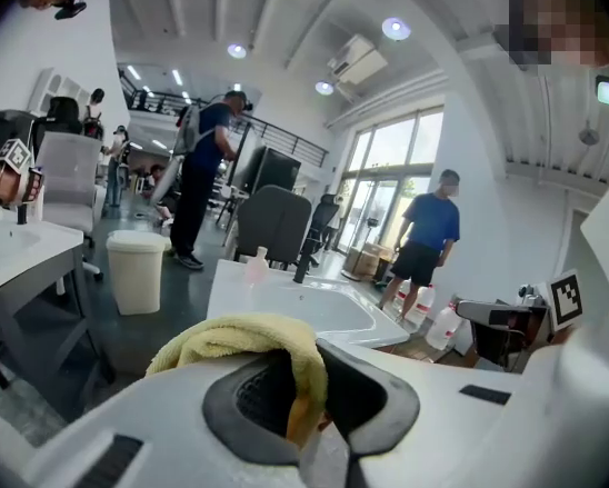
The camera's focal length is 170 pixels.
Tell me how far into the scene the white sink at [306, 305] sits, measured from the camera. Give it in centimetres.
approx. 57.4 centimetres
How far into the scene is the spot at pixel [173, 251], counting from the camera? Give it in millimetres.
approx. 1304 millimetres
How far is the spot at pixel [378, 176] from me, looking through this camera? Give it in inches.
approx. 163.0 inches
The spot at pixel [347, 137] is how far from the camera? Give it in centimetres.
approx. 517.3 centimetres
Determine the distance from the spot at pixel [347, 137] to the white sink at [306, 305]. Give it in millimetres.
approx. 6173 millimetres
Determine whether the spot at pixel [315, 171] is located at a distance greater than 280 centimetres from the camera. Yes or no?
yes
